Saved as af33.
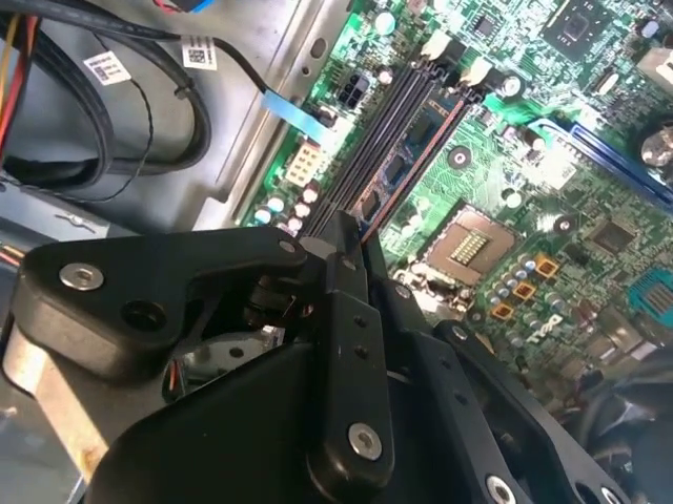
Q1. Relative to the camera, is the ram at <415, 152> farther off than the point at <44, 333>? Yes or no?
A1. yes

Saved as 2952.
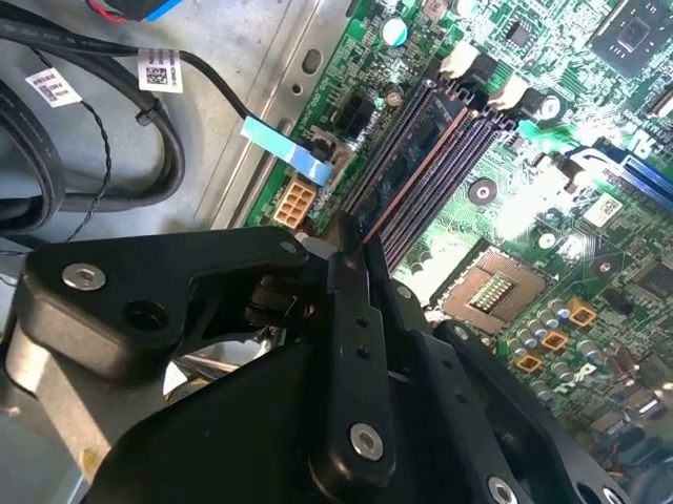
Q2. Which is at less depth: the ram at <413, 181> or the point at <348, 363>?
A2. The point at <348, 363>, by the look of it.

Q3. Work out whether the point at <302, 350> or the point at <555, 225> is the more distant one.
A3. the point at <555, 225>

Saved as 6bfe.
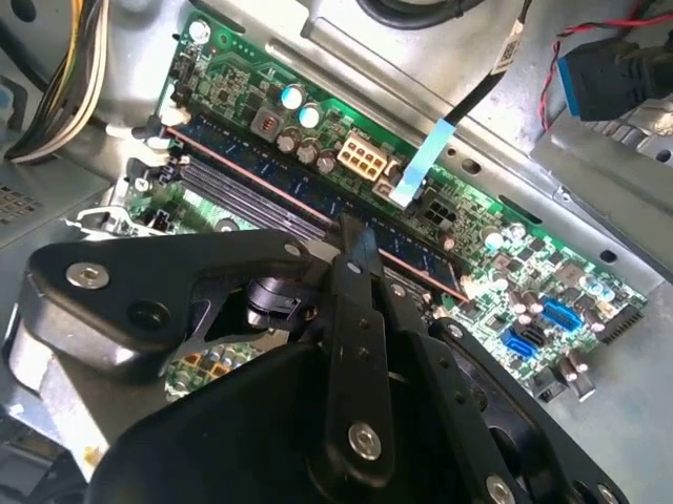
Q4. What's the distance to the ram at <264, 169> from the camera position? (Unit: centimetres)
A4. Around 16.3 cm.

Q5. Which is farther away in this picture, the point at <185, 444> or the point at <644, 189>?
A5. The point at <644, 189> sits farther back.

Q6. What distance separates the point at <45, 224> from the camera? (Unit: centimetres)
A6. Approximately 16.2 cm.

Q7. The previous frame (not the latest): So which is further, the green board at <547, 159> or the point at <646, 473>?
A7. It's the point at <646, 473>.

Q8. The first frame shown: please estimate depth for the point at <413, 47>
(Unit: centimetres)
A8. About 18.3 cm from the camera.

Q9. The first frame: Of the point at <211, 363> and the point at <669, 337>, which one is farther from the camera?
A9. The point at <211, 363>, I'd say.

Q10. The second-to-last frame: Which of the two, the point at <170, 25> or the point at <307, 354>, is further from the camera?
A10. The point at <170, 25>, it's more distant.

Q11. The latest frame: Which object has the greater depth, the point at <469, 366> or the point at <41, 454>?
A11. That's the point at <41, 454>.

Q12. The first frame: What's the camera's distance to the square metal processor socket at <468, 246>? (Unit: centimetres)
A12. Depth: 23.4 cm.

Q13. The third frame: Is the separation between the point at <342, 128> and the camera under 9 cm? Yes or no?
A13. no

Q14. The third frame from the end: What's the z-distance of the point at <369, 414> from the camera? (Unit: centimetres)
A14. Close to 6.7 cm.

